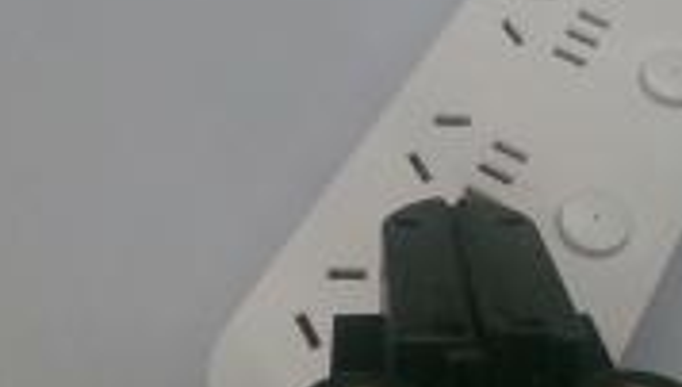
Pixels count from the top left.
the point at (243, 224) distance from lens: 20.3 cm
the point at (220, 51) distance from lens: 22.9 cm
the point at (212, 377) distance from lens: 15.4 cm
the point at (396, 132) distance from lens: 17.8 cm
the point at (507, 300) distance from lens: 8.4 cm
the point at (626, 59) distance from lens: 18.5 cm
